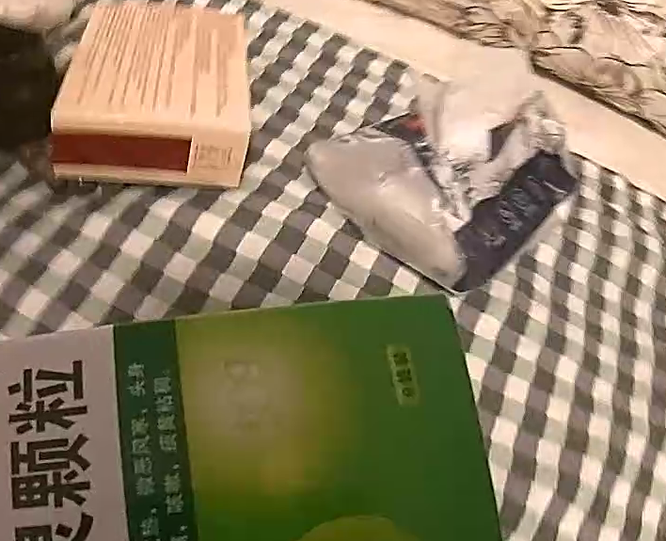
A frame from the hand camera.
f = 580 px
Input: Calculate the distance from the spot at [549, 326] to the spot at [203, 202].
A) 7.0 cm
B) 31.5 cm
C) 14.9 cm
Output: C) 14.9 cm
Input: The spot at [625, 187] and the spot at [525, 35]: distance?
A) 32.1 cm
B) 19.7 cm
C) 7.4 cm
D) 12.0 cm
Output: D) 12.0 cm
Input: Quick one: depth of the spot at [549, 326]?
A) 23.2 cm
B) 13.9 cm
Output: A) 23.2 cm
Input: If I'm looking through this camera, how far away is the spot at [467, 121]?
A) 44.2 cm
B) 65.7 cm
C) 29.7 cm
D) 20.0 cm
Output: D) 20.0 cm
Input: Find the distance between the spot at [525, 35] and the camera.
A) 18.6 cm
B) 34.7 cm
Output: B) 34.7 cm
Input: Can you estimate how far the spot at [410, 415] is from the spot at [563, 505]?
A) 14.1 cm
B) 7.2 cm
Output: A) 14.1 cm
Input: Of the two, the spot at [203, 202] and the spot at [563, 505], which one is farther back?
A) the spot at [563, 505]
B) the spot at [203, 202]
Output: B) the spot at [203, 202]
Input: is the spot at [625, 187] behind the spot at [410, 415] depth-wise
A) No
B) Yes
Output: B) Yes
